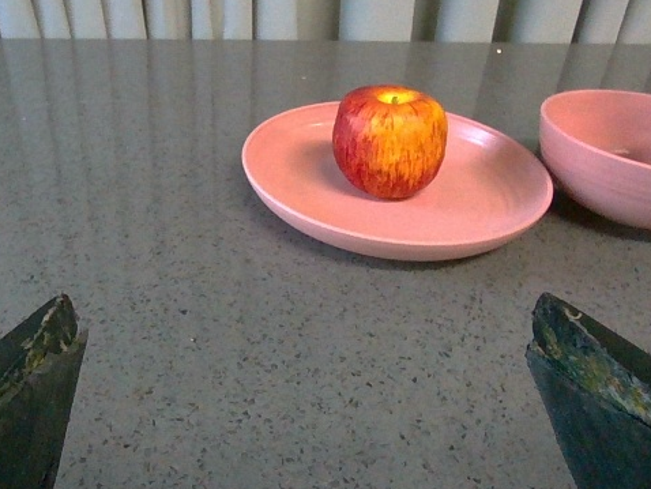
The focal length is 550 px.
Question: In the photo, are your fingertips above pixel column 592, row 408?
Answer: Yes.

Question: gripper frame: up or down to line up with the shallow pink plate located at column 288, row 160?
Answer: Down.

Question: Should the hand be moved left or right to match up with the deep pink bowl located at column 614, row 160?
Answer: Right.

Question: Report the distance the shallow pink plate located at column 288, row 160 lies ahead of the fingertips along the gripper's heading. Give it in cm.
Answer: 27.1 cm.

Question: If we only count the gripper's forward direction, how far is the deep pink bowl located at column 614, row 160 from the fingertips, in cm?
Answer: 18.4 cm.

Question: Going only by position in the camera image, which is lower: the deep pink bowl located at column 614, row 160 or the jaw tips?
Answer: The jaw tips.

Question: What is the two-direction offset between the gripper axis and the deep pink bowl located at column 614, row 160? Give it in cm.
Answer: Right: 19.3 cm and down: 6.4 cm.

